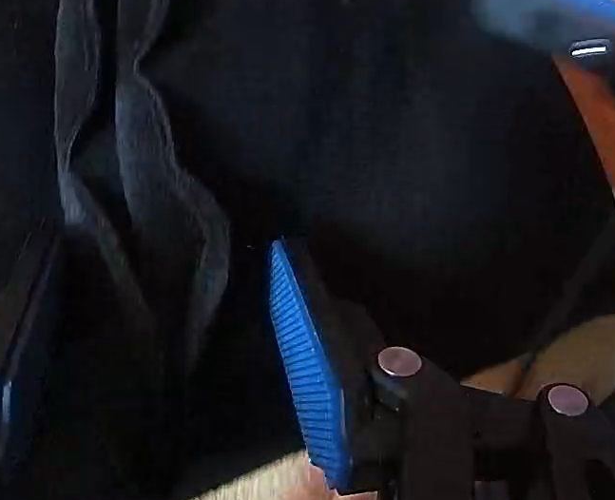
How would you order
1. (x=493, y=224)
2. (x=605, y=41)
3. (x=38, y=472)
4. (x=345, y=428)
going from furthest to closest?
1. (x=493, y=224)
2. (x=605, y=41)
3. (x=38, y=472)
4. (x=345, y=428)

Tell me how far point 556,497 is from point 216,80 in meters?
0.11

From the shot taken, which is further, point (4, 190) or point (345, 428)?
point (4, 190)

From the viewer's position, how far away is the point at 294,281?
4.24 inches

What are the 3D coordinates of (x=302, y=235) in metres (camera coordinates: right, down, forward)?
(-0.001, -0.003, 0.136)

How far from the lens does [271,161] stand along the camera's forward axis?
0.13 meters

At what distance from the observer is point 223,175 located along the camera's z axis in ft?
0.41

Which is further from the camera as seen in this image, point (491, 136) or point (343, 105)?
point (491, 136)

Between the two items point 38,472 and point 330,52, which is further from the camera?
point 330,52

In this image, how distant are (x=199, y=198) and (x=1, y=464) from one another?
0.07 metres

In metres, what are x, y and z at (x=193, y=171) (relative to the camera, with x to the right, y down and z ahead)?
(-0.024, -0.017, 0.121)

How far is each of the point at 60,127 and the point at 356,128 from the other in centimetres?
7.1

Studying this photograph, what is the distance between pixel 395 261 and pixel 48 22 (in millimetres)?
102

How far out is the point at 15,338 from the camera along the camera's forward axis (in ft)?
0.26

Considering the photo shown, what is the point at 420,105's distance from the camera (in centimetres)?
15.3

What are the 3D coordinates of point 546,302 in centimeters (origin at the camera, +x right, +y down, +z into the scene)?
(7.7, 2.0, 17.7)

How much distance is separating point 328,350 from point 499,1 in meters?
0.12

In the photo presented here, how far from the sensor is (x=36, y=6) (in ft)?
0.37

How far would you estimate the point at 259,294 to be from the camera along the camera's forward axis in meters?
0.13

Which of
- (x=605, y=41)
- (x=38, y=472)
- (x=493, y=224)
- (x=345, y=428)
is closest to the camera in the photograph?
(x=345, y=428)

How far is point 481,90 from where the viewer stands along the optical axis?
16.4 cm

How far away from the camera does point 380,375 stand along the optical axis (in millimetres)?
85
